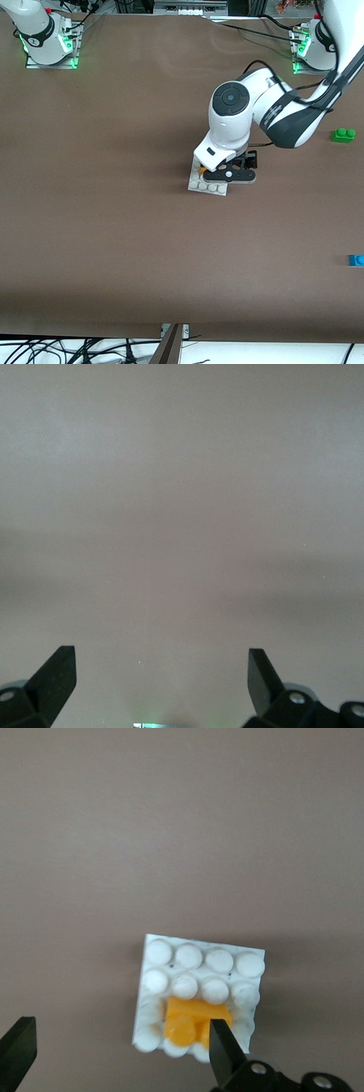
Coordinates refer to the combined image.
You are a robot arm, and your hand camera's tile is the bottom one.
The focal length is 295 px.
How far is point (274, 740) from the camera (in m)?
0.295
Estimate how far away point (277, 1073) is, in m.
0.102
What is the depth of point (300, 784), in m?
0.297
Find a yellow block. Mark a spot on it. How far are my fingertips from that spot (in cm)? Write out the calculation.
Where the fingertips would meet: at (124, 1024), depth ~ 16.4 cm
Yellow block: at (196, 1019), depth ~ 28.3 cm
Ahead = object depth - fingertip depth = 28.3 - 16.4 = 11.9 cm
Right of the fingertips ~ 6.2 cm
Down from the fingertips ~ 4.0 cm
Straight-line distance = sqrt(ahead**2 + right**2 + down**2) = sqrt(11.9**2 + 6.2**2 + 4.0**2) = 14.0 cm
